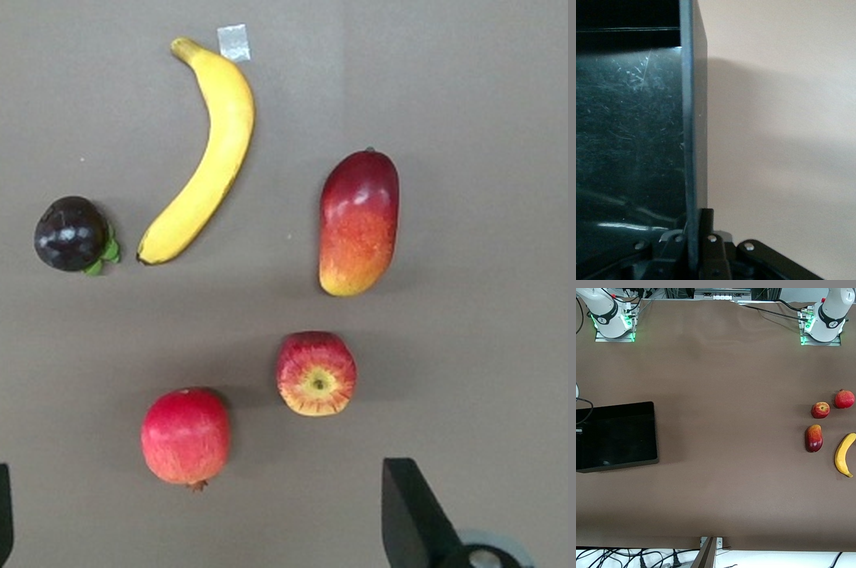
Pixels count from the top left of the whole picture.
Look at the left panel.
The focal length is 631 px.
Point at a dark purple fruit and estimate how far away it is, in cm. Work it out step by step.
Position in the image: (71, 236)
Opposite edges: (34, 235), (110, 235)
Size in the image = 110 - 34 = 76 px
Actual size ≈ 6.1 cm
Distance from the camera = focal length · actual size / size in the image = 631 · 6.1 / 76 = 50.6 cm
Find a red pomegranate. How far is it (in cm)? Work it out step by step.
Position in the image: (188, 437)
Opposite edges: (185, 390), (185, 484)
Size in the image = 484 - 390 = 94 px
Actual size ≈ 7.6 cm
Distance from the camera = focal length · actual size / size in the image = 631 · 7.6 / 94 = 51.0 cm
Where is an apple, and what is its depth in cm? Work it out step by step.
Position in the image: (317, 373)
Opposite edges: (316, 331), (316, 416)
Size in the image = 416 - 331 = 85 px
Actual size ≈ 7.0 cm
Distance from the camera = focal length · actual size / size in the image = 631 · 7.0 / 85 = 52.0 cm
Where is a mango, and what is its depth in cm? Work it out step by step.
Position in the image: (361, 222)
Opposite edges: (358, 151), (358, 293)
Size in the image = 293 - 151 = 142 px
Actual size ≈ 11.4 cm
Distance from the camera = focal length · actual size / size in the image = 631 · 11.4 / 142 = 50.7 cm
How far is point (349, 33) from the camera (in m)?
0.528
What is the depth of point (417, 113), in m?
0.536
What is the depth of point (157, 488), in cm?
59.2
